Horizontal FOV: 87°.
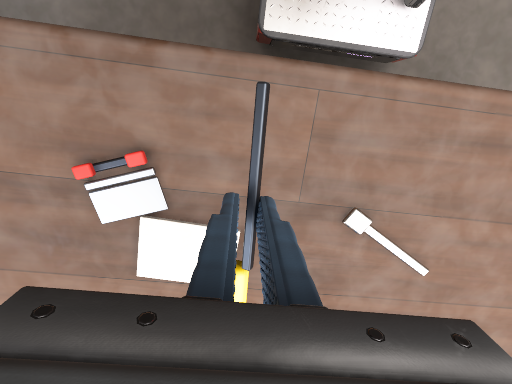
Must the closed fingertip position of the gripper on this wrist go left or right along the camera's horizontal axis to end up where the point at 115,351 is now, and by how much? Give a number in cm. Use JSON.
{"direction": "left", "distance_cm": 2.3}

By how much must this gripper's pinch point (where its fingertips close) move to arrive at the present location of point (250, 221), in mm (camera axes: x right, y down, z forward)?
(2, 9, -7)

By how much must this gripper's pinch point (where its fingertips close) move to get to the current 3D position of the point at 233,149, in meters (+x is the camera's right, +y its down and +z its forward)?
(-0.021, -0.065, 0.122)

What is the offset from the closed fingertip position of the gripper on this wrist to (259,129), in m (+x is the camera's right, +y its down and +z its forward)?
(0.009, -0.056, -0.025)

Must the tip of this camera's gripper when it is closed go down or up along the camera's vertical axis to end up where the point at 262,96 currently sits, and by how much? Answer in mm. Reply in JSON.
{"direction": "up", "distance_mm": 76}

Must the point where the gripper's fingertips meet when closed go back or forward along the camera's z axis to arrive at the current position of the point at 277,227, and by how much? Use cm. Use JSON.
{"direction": "back", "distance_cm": 5.7}

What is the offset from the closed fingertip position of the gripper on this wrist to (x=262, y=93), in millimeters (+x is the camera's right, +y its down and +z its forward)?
(11, -78, -31)

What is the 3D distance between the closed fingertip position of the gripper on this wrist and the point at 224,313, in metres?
0.14

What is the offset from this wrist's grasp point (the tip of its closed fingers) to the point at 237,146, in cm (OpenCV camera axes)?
(-1.6, -6.9, 12.1)

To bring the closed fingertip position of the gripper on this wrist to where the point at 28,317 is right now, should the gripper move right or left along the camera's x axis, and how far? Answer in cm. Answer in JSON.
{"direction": "left", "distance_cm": 4.6}

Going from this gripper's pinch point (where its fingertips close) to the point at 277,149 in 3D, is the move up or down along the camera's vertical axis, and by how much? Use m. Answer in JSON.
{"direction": "up", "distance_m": 0.065}

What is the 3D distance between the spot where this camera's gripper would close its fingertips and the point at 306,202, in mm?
165

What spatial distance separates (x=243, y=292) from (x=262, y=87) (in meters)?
0.16

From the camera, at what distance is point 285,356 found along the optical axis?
0.06m

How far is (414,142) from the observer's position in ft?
1.10

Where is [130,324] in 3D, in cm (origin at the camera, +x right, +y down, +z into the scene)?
(-3.0, 3.1, 6.4)

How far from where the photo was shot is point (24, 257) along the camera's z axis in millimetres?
362

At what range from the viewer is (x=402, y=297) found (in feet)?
1.34
